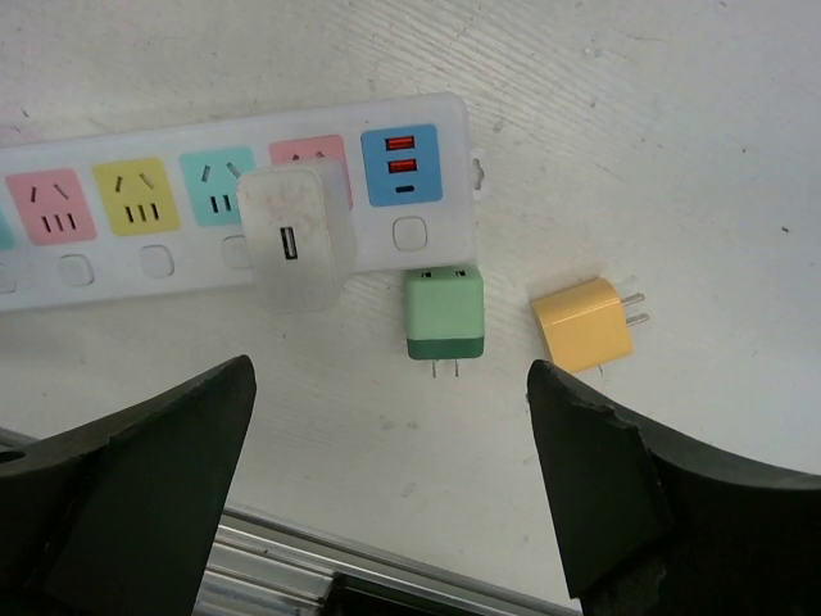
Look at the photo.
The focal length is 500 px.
<question>If a laser dot intended for the green USB plug at (443, 295) fell on the white charger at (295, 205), would the dot be off to the right or left of where it should be?</question>
<answer>left</answer>
<question>If something is placed just right of the green USB plug at (443, 295) in the picture, is it on the side of the green USB plug at (443, 295) that faces the white charger?</question>
<answer>no</answer>
<question>If you had to nudge the yellow plug at (583, 320) out of the gripper's reach, which direction, left or right, in the camera frame would you nudge it?</question>
<answer>right</answer>
<question>If the photo were rotated 360 degrees, which side would the yellow plug at (583, 320) end up on, right or left?</question>
<answer>right</answer>
<question>Reading the image line by line, starting at the top like a page of text, which of the yellow plug at (583, 320) or the white charger comes earlier?</question>
<answer>the white charger</answer>
